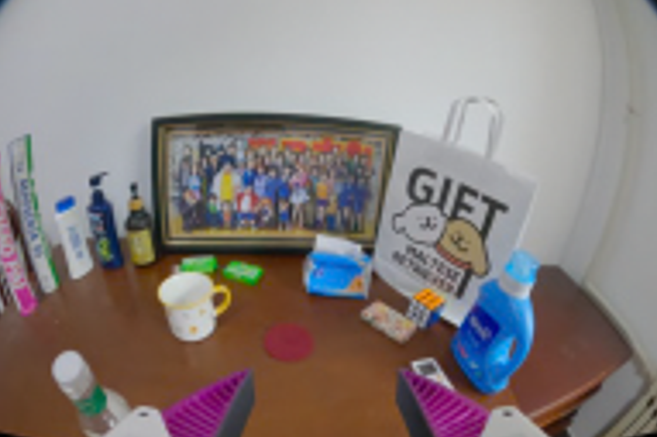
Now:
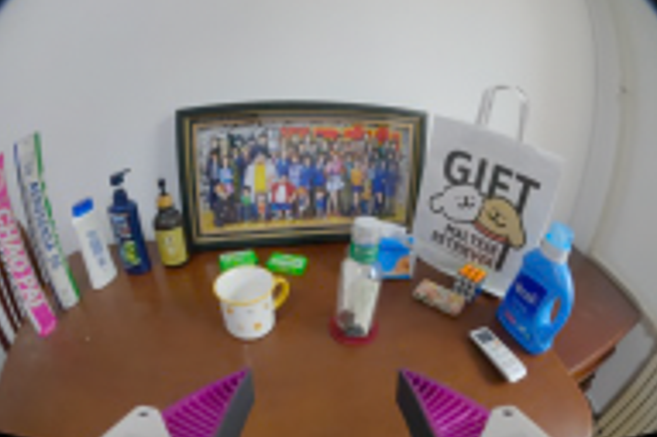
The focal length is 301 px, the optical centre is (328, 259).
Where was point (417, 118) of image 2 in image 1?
[391, 132]
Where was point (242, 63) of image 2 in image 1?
[218, 74]
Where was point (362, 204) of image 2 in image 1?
[328, 219]
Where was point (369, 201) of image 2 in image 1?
[335, 215]
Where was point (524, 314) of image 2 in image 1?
[476, 350]
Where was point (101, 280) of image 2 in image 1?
[79, 271]
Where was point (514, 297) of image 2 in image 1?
[467, 330]
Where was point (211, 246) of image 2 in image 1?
[179, 248]
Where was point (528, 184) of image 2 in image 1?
[494, 206]
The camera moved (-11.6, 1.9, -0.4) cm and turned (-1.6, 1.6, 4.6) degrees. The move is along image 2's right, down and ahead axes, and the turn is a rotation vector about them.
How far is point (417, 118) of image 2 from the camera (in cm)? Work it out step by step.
In image 1: (391, 132)
Lens distortion: too large to triangulate
Depth ≈ 67.0 cm
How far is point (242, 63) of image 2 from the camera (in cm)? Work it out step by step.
In image 1: (218, 74)
Lens distortion: too large to triangulate
Depth ≈ 57.0 cm
